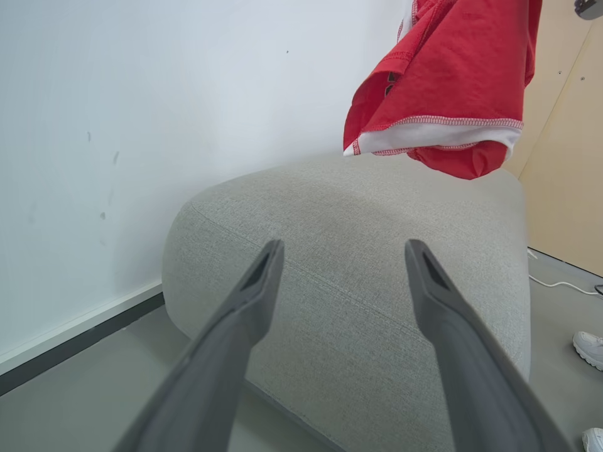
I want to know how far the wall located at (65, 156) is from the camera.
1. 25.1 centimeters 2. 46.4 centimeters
2.
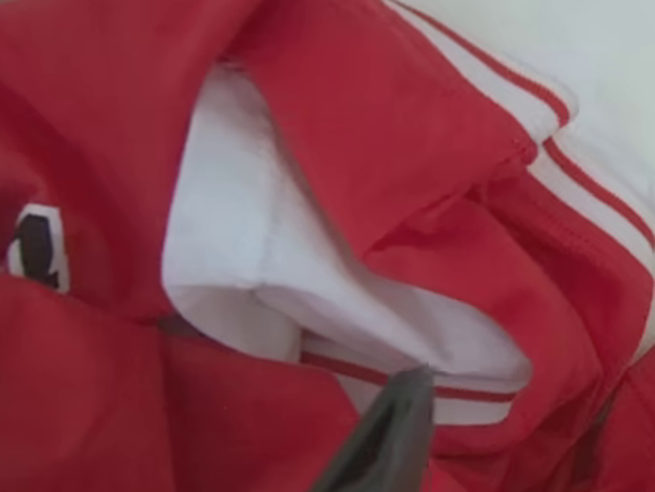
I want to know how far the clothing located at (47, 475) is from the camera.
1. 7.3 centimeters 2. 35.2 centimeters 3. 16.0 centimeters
3.
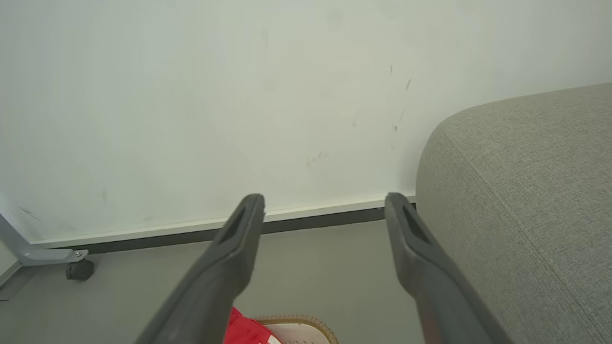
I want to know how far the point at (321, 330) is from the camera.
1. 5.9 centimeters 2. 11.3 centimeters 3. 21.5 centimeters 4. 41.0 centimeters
4.
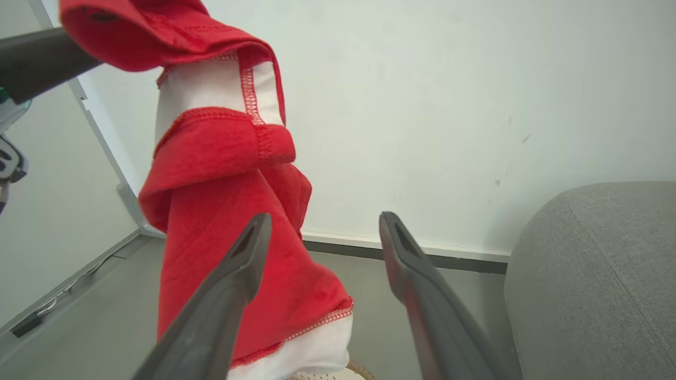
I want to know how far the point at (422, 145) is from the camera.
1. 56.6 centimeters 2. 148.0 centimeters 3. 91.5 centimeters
1.
